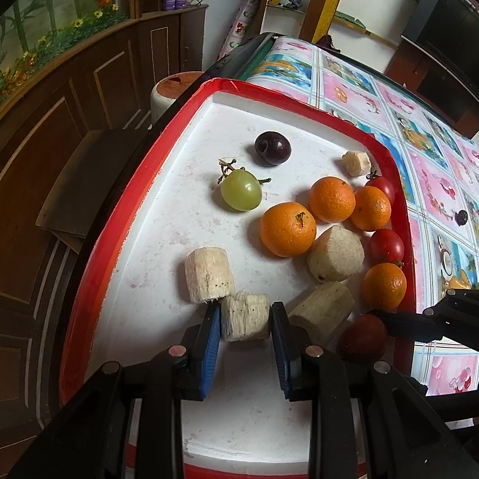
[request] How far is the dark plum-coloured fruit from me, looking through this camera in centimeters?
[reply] 15.5 centimeters
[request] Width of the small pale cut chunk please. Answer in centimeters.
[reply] 2.3 centimeters
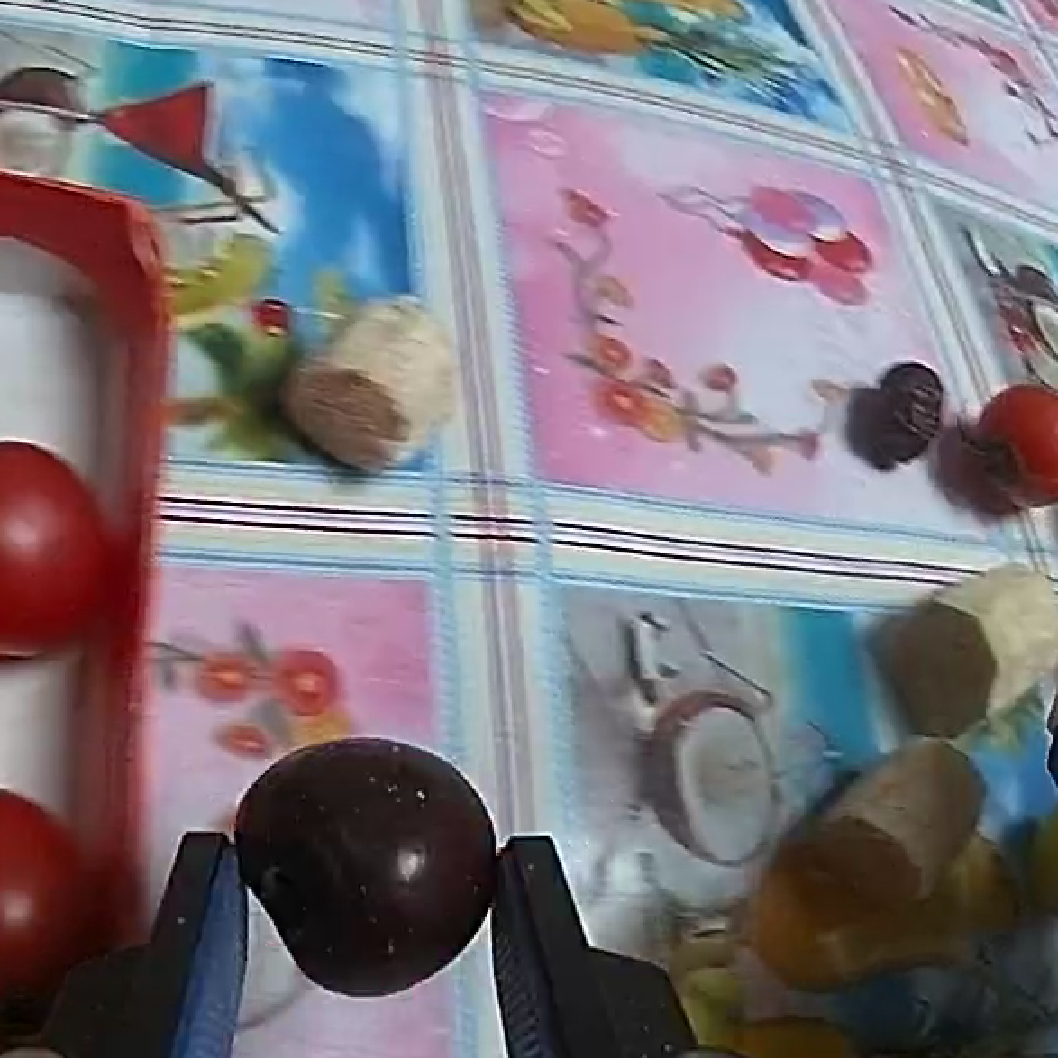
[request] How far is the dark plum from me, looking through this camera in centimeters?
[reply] 10.8 centimeters
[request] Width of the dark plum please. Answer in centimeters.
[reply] 2.6 centimeters
